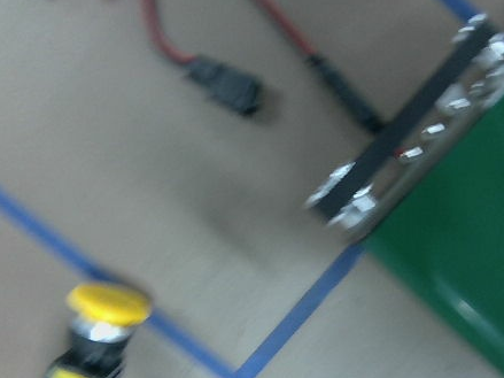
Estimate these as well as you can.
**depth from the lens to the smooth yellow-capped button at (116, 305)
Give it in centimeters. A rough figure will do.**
27 centimeters.

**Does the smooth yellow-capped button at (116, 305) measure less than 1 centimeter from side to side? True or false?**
False.

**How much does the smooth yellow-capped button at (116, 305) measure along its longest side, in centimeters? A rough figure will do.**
4 centimeters.

